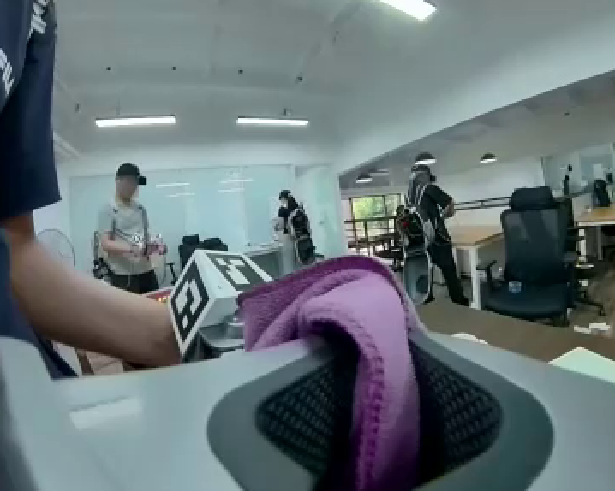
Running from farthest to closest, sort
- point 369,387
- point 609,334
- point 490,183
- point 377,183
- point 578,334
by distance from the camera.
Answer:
point 377,183, point 490,183, point 609,334, point 578,334, point 369,387

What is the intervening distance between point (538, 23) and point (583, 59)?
26.62 inches

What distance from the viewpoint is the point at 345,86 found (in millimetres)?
4395

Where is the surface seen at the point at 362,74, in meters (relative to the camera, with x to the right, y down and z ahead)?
(0.827, -3.048, 3.949)

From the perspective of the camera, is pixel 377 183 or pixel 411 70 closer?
pixel 411 70

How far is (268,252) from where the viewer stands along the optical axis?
5109 mm

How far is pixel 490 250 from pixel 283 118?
3.923 metres

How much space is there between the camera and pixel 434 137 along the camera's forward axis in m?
3.371

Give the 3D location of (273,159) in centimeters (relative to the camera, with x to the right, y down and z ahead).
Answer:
(-79.1, -181.9, 556.2)

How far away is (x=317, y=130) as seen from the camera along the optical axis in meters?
5.751

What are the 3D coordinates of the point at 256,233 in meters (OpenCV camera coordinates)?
(-1.051, -0.234, 5.485)

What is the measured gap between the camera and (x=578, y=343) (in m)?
0.390

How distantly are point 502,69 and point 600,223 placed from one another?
2.048 meters

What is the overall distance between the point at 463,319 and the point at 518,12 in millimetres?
3341

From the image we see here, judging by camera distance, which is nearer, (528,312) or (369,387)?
(369,387)

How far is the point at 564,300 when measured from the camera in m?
1.030

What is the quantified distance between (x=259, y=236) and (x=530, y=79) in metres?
5.247

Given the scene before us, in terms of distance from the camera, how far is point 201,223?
5.143 metres

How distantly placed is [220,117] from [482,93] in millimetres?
4907

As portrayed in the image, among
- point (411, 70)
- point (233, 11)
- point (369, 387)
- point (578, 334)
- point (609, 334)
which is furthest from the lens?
point (411, 70)

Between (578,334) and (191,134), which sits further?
(191,134)

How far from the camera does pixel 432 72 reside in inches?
112.52

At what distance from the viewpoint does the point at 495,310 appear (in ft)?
4.405
